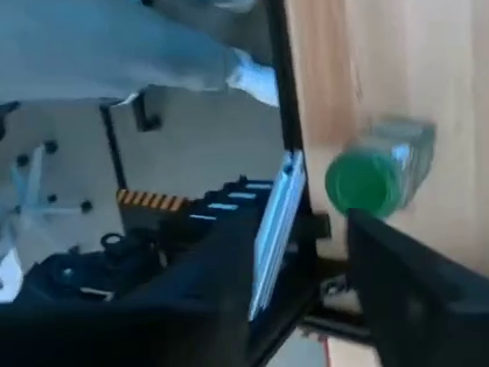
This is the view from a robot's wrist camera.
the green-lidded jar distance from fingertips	11.5 cm
